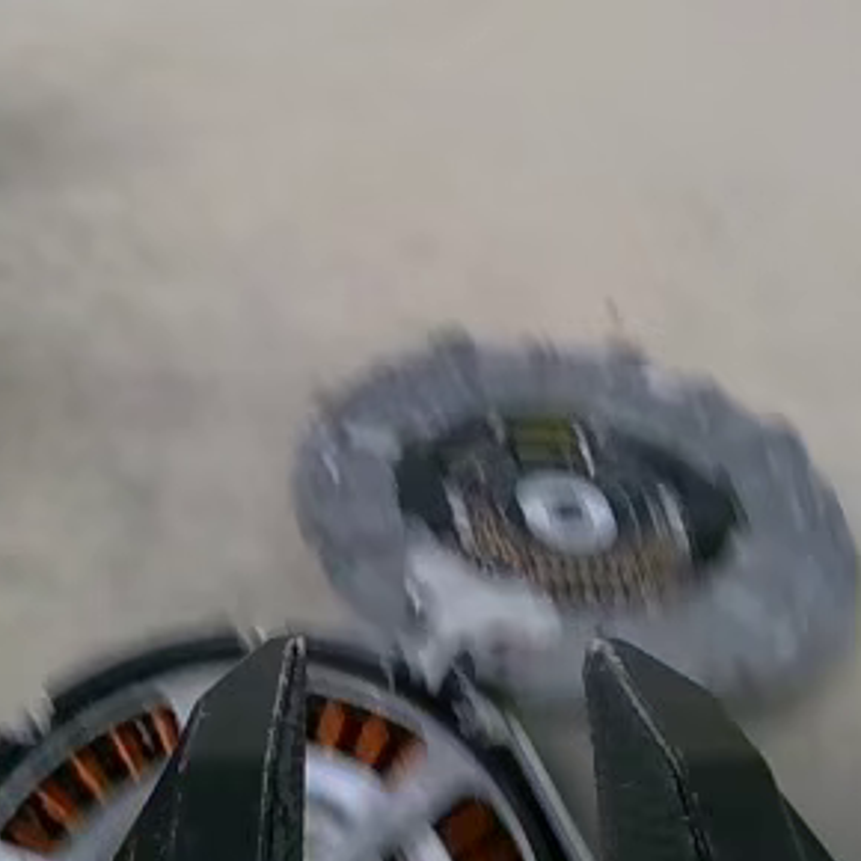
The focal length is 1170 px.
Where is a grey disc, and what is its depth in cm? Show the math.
Position in the image: (506, 506)
Edges: (299, 506), (850, 537)
Size in the image = √((850 - 299)² + (537 - 506)²) = 552 px
Actual size ≈ 8.6 cm
Distance from the camera = focal length × actual size / size in the image = 1170 × 8.6 / 552 = 18.2 cm
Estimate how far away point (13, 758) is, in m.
0.15
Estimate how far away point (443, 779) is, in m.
0.14
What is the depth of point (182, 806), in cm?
7.6
